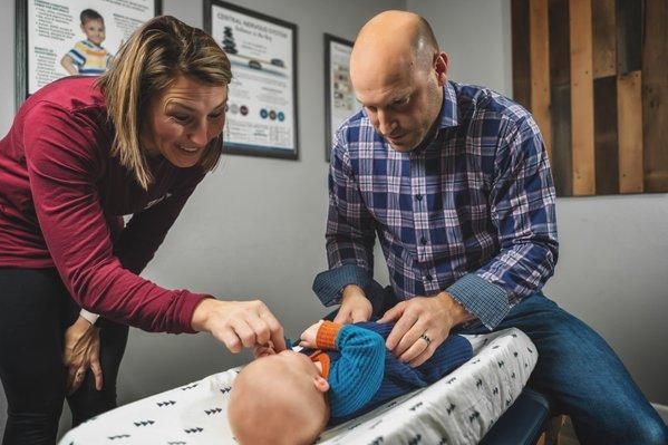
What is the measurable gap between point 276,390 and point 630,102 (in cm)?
204

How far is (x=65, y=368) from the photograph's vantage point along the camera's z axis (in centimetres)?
112

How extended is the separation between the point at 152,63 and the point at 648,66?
2048 mm

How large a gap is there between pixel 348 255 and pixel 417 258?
0.78ft

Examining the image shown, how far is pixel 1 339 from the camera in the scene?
1.03 m

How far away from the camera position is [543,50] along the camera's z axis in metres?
2.36

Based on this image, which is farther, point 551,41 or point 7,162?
point 551,41

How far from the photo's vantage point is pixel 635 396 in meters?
1.18

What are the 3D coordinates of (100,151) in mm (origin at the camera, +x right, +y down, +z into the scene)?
(-490, -150, 1031)

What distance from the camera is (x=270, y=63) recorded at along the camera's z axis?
224 centimetres

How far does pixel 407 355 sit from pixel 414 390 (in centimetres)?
10

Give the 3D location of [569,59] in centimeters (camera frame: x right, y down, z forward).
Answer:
(110, -76, 229)

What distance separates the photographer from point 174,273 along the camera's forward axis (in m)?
1.94

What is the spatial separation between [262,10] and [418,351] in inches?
70.1

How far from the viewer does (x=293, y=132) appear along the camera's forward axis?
2341 millimetres

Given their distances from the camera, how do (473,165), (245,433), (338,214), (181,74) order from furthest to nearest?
(338,214) → (473,165) → (181,74) → (245,433)

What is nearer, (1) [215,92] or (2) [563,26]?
(1) [215,92]

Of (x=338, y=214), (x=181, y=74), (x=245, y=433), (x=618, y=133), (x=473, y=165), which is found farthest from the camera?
(x=618, y=133)

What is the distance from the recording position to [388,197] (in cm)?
150

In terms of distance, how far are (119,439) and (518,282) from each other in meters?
0.94

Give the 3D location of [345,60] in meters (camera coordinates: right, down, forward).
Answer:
(0.06, -0.85, 2.59)

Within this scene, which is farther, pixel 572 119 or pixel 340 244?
pixel 572 119

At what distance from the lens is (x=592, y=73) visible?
2.22 m
